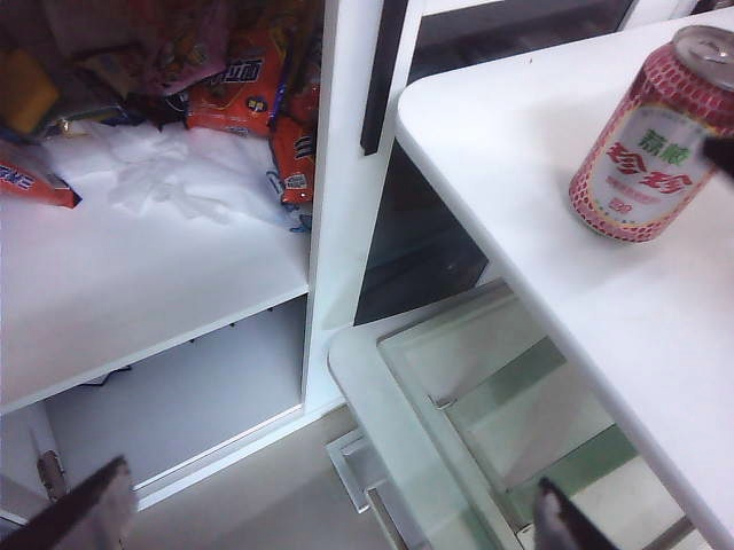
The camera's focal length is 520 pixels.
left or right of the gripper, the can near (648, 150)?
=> Right.
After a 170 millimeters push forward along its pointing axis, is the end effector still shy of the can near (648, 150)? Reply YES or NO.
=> YES.
